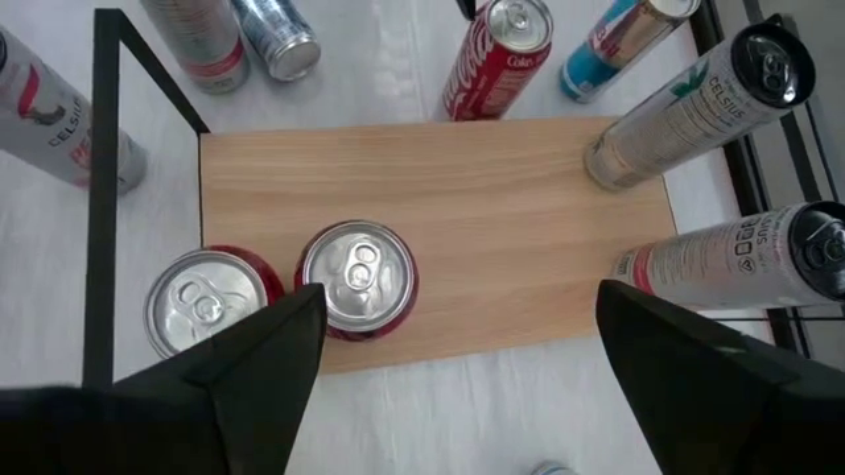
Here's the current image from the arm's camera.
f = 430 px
Query: Please say which is farther from the gripper's fingertips: the red can at (506, 48) or the blue-and-silver can at (638, 21).
Result: blue-and-silver can
Query: Robot gripper question: is the Coke can at (357, 259) within 79 mm of the fingertips in a straight line? Return a boolean.
Result: False
